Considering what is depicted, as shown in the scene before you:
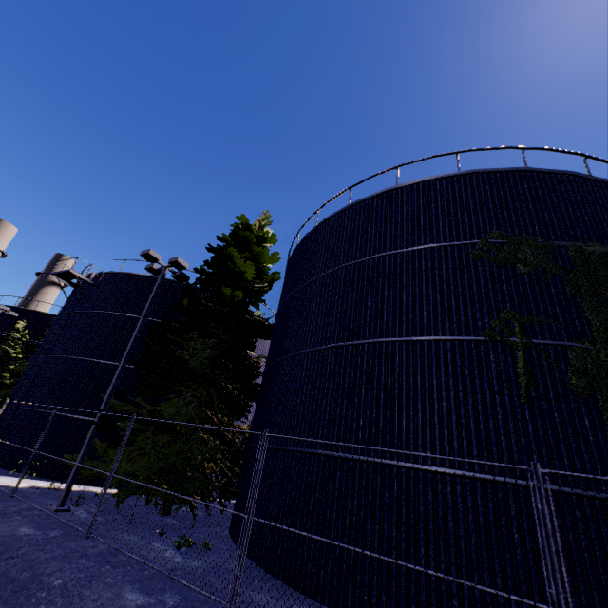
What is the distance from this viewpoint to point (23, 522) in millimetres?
8547

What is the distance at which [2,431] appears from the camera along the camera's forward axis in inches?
642

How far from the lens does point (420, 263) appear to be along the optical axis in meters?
9.34

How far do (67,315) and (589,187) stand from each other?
27.6 metres

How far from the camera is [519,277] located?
323 inches

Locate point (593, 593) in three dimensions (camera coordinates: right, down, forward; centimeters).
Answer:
(495, 495, 520)

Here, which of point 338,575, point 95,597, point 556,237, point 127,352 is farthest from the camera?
point 127,352

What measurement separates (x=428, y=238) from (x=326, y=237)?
445 cm

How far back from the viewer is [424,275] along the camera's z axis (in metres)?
9.09

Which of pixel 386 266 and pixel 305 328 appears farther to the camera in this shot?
pixel 305 328

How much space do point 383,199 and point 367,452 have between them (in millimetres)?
8692

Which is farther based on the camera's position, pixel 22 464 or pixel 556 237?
pixel 22 464

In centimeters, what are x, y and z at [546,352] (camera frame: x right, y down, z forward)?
(570, 115, 714)

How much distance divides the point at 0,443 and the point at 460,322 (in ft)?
77.0

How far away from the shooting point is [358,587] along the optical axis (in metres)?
6.34

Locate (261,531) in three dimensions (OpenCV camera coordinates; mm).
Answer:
(-1211, 6520, 8711)

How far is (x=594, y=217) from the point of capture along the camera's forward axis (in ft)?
29.7

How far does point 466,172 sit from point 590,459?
8.71m

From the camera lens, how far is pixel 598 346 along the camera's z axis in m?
7.04

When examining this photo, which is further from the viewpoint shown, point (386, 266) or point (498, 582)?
point (386, 266)

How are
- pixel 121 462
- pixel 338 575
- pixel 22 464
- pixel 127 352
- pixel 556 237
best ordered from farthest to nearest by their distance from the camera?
pixel 22 464 → pixel 127 352 → pixel 121 462 → pixel 556 237 → pixel 338 575

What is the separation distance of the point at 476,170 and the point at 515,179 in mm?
1201

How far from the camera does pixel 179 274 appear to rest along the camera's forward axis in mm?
14953
